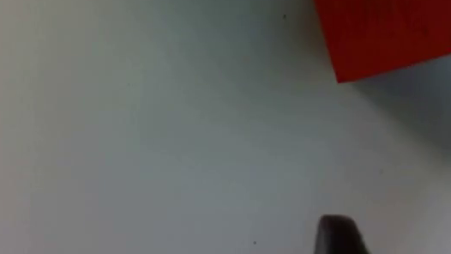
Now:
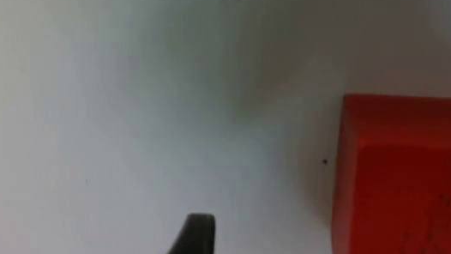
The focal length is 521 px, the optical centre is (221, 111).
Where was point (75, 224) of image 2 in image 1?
[134, 124]
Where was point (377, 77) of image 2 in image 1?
out of view
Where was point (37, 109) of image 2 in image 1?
[93, 48]
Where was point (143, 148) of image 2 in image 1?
[166, 53]
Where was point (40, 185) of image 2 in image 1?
[105, 102]
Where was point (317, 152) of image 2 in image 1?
[281, 17]
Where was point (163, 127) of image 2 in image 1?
[176, 34]
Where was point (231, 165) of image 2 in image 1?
[227, 46]
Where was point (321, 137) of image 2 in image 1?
[281, 6]
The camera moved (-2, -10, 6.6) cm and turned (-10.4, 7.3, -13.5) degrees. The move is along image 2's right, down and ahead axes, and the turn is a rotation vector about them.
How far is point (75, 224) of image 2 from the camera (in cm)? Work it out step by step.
Match in image 1: (134, 124)
Lens distortion: small
Corrected for the turn = (134, 124) rotated by (10.4, -7.3, 13.5) degrees = (73, -1)
Shift in y = -1 - 224 = -225 px
Pixels from centre = -1 - 111 = -112 px
Depth = (focal length * move down - pixels from centre * move ahead) / shift = (521 * (-10) - (-112) * 6.6) / (-225) = (-5210 - (-739.2)) / (-225) = -4470.8 / (-225) = 19.9 cm
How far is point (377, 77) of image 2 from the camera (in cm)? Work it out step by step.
Match in image 1: out of view, so can't triangulate
Depth by eye ~ 17.0 cm
